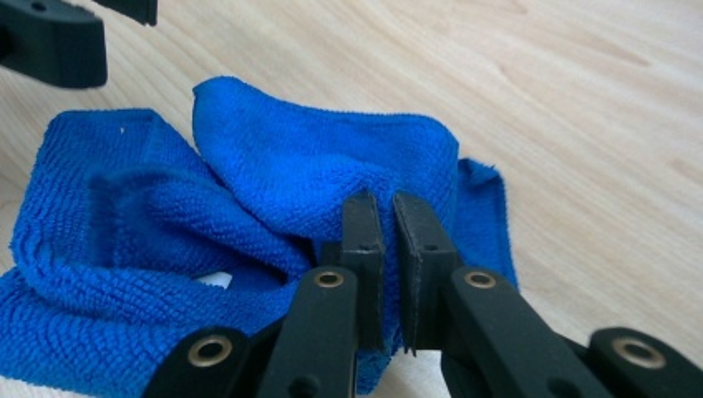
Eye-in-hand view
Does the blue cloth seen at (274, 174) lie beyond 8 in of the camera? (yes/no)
No
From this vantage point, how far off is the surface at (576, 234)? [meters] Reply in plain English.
The surface at (576, 234) sits 0.15 m from the camera.
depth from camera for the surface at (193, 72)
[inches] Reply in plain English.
In camera coordinates, the surface at (193, 72) has a depth of 8 in.
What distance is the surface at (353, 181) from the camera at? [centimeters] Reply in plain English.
From the lens, the surface at (353, 181) is about 10 cm away.
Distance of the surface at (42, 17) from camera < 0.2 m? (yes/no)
Yes
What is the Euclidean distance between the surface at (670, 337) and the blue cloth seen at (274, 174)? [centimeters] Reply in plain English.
The actual distance between the surface at (670, 337) and the blue cloth seen at (274, 174) is close to 15 cm.
